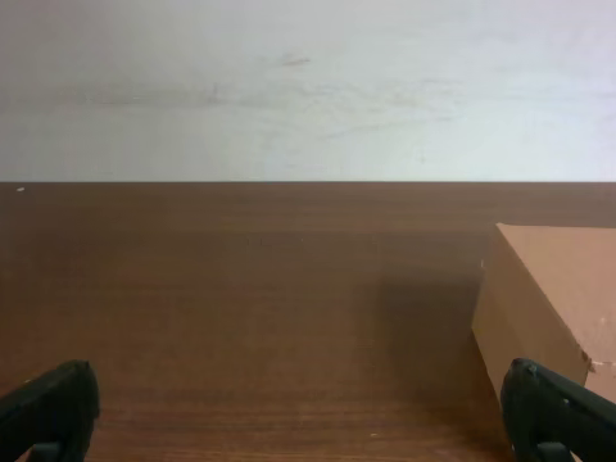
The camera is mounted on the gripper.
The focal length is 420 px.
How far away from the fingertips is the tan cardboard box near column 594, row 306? 19 centimeters
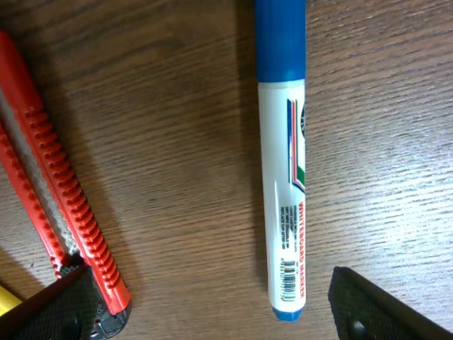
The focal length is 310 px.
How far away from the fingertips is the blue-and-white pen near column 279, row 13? 8 centimeters
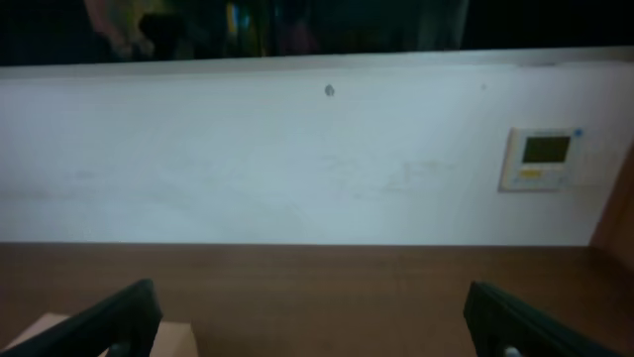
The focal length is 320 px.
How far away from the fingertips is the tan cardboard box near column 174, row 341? 35 centimeters
